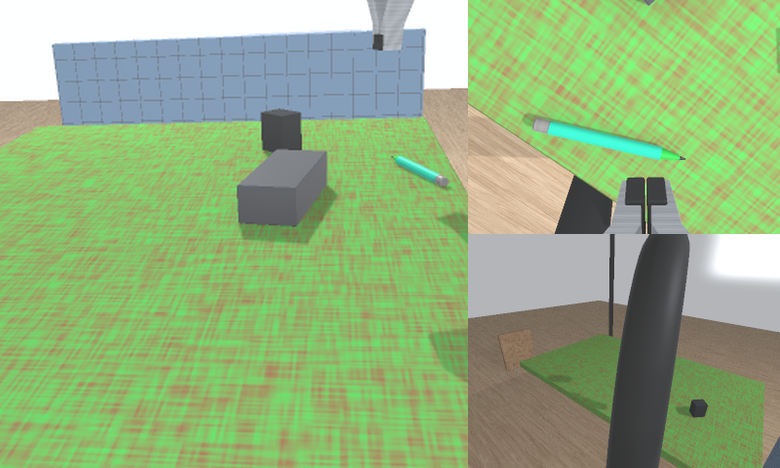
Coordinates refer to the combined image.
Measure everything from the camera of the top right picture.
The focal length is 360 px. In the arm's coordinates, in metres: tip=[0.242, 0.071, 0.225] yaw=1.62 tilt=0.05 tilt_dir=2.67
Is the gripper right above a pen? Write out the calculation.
Pen: pixel (603, 140)
Where the gripper would land: (640, 105)
Offset right in the picture ≈ -0.026 m
Offset up in the picture ≈ -0.022 m
Picture right, in the arm's axes = (cos(yaw), sin(yaw)) = (cos(1.62), sin(1.62)) = (-0.049, 0.999)
Picture up, in the arm's axes = (-sin(yaw), cos(yaw)) = (-0.999, -0.049)
Move = offset right × picture right + offset up × picture up = -0.026 × (-0.049, 0.999) + (-0.022) × (-0.999, -0.049) = (0.023, -0.025) m
Target = tip + move = (0.242, 0.071) + (0.023, -0.025) = (0.265, 0.046) m
Length of the move = √(0.023² + (-0.025)²) = 0.034 m
Lined up (within 0.02 m)? 0.034 ≥ 0.02, so no
